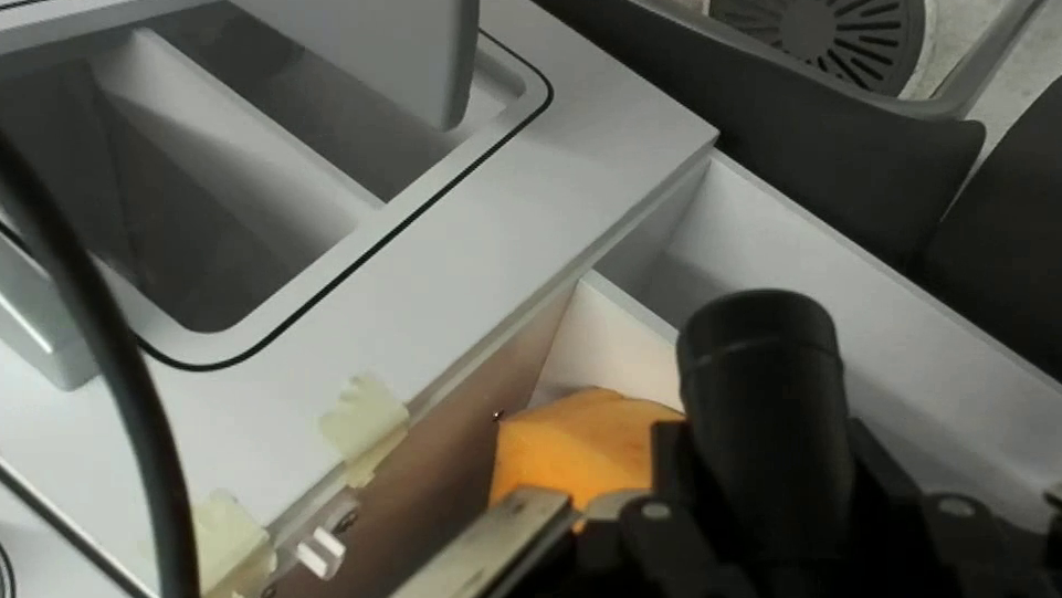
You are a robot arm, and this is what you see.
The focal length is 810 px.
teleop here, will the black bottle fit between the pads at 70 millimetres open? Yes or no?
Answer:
Yes.
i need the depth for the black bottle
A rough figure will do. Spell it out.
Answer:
One hundred forty-five millimetres.
